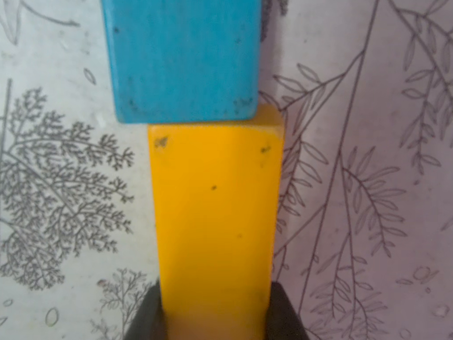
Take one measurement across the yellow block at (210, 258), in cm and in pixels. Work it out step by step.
Actual size ≈ 2.9 cm
Edge pixels: (159, 263), (272, 253)
Size in the image = √((272 − 159)² + (263 − 253)²) = 113 px
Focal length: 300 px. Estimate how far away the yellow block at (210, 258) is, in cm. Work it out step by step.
Depth = focal length × actual size ÷ size in the image = 300 × 2.9 ÷ 113 = 7.7 cm
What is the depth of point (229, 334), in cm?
8.5
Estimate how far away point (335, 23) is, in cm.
7.3
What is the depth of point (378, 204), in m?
0.094
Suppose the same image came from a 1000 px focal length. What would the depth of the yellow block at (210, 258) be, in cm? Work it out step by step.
Depth = focal length × actual size ÷ size in the image = 1000 × 2.9 ÷ 113 = 25.7 cm
